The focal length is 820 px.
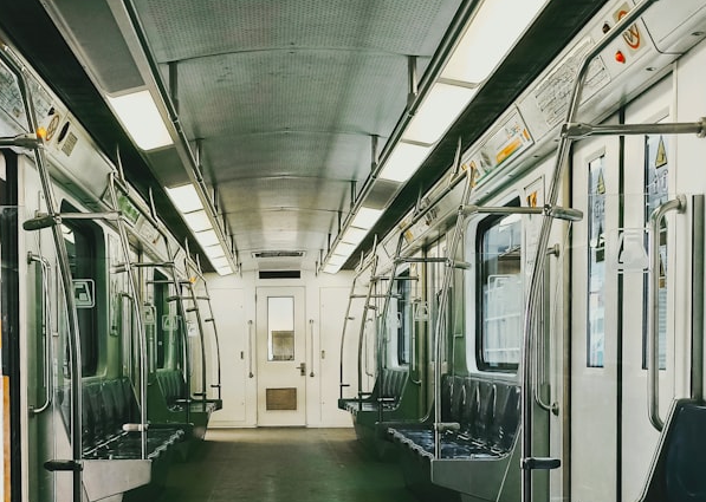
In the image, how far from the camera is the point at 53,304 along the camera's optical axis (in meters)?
4.04

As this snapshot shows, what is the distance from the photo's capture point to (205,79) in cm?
459

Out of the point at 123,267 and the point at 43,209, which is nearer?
the point at 43,209

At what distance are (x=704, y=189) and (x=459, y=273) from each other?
13.5 ft

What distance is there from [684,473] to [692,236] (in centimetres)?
85

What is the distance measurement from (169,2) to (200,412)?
639cm

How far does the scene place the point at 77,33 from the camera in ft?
10.6

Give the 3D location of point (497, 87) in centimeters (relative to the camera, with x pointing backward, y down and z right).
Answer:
(-497, -95, 84)

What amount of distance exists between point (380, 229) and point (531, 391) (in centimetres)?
561

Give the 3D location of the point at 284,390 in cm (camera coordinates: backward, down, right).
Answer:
(-1255, 217, -107)

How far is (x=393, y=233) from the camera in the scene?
838cm

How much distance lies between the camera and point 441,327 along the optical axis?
475 centimetres

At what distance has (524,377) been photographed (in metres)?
3.32

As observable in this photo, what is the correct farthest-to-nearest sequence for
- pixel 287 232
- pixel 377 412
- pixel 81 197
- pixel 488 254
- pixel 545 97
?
pixel 287 232 → pixel 377 412 → pixel 488 254 → pixel 81 197 → pixel 545 97

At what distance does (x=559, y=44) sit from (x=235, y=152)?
8.95ft

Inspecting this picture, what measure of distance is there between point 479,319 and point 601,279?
8.99 ft

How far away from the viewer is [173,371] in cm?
895

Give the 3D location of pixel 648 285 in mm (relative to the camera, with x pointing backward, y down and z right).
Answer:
(-3542, 150, 1245)

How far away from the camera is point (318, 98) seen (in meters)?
5.00

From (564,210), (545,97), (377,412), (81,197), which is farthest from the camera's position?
(377,412)

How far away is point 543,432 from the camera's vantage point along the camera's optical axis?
4.33 metres

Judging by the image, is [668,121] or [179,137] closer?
[668,121]

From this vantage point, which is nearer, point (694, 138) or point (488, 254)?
point (694, 138)
